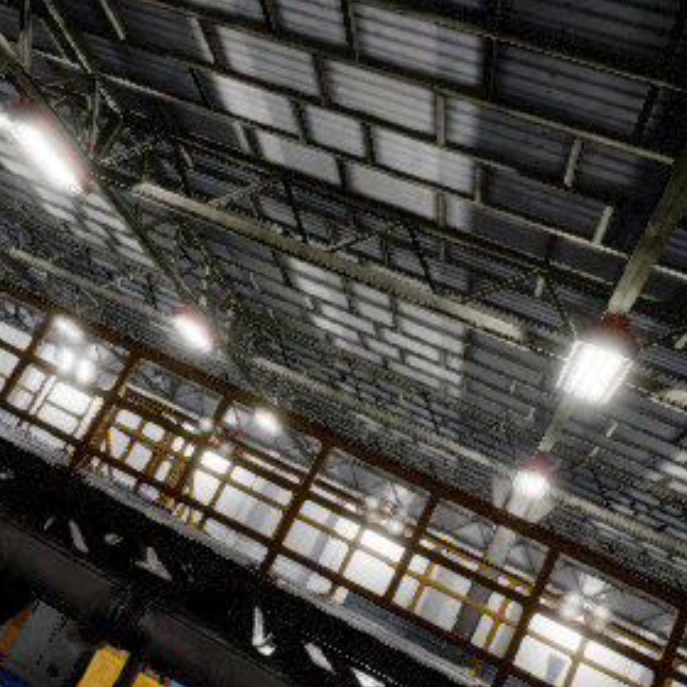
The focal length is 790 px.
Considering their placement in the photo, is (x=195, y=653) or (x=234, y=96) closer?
(x=195, y=653)

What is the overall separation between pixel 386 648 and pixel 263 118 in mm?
6859

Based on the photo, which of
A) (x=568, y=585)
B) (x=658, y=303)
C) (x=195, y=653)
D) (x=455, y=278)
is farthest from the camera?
(x=568, y=585)

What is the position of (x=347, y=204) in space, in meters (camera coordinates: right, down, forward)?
(0.03, -1.90, 10.93)

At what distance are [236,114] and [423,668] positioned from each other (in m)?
7.38

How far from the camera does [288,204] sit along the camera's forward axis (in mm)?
12108

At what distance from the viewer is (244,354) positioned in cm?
1850

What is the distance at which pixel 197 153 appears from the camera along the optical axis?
1212 centimetres

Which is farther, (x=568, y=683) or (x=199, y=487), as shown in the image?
(x=199, y=487)

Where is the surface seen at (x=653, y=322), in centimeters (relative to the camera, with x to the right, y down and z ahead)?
(397, -26, 1037)

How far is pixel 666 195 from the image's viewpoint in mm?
5966

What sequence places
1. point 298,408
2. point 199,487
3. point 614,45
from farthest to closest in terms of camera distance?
1. point 199,487
2. point 298,408
3. point 614,45

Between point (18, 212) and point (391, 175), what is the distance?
14379 mm

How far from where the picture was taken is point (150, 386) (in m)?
32.6

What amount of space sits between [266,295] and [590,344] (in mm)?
10195

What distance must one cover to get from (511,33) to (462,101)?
1.25 metres

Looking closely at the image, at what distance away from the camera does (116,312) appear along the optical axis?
90.7 feet

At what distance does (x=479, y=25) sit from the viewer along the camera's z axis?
22.7ft

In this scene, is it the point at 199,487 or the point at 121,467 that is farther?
the point at 199,487

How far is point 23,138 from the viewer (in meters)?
10.4

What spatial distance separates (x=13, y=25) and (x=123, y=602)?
882 centimetres

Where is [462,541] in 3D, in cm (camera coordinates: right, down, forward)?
(465, 785, 3110)

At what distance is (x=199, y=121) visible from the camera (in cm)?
1109
